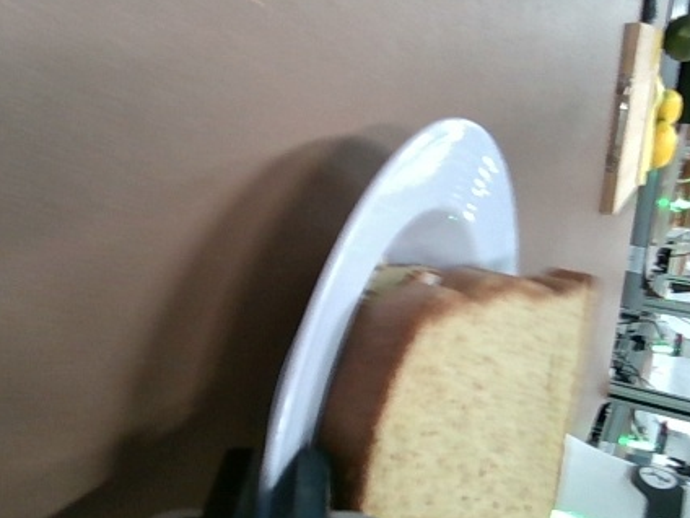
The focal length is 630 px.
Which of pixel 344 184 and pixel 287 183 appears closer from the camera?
pixel 287 183

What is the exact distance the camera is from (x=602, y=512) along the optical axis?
0.724 m

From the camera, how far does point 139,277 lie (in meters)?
0.142

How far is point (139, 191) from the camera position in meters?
0.138

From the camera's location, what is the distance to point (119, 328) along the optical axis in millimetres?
139

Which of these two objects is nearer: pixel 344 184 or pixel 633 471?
pixel 344 184

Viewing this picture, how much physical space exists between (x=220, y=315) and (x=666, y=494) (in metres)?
0.722

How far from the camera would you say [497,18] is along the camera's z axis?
1.124 ft

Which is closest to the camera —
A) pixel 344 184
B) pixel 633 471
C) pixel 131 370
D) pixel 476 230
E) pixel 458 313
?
pixel 131 370

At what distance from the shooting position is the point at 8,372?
0.115m

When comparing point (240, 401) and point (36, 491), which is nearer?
point (36, 491)

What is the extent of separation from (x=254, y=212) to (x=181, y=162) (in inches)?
1.30

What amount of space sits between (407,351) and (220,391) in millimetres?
56

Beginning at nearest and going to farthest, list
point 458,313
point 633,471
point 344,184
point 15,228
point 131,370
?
point 15,228 → point 131,370 → point 458,313 → point 344,184 → point 633,471

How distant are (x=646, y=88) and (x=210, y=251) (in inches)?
36.76

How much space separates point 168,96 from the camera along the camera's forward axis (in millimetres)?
142

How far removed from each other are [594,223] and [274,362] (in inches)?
27.00

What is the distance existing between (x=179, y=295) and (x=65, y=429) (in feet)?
0.135

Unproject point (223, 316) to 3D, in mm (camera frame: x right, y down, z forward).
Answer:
(-33, 16, 171)

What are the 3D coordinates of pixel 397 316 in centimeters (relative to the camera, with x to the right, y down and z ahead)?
(1.3, 1.5, 16.1)

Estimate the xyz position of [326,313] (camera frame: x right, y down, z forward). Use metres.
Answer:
(-0.005, 0.013, 0.149)

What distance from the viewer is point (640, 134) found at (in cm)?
95.1

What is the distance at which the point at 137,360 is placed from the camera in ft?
0.475
